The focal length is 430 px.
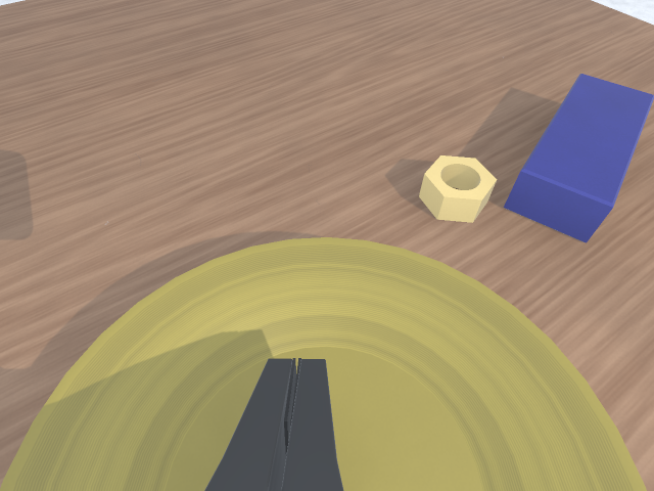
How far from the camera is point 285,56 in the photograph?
0.871ft

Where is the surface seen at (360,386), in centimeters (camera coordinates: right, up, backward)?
(1.0, -4.3, -13.1)

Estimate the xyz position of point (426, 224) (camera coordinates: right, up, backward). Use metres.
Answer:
(0.042, 0.009, -0.179)

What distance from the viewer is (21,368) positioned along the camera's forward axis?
13.8 centimetres

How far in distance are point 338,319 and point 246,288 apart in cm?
3.2

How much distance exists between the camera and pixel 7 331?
146 mm

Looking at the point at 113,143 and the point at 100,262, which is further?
the point at 113,143

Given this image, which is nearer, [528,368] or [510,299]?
[528,368]

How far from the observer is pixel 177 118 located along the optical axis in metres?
0.22

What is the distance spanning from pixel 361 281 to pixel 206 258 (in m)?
0.06

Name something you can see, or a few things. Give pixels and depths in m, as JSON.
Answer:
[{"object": "nut", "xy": [460, 178], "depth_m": 0.188}, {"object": "block", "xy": [581, 158], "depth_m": 0.172}]

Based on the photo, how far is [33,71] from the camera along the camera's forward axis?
25.2cm

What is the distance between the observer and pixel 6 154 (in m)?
0.20

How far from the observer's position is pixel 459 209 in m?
0.17

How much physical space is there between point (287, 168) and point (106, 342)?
110 mm

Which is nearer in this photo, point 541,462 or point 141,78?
point 541,462

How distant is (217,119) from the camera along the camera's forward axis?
224mm

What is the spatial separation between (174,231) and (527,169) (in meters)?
0.14
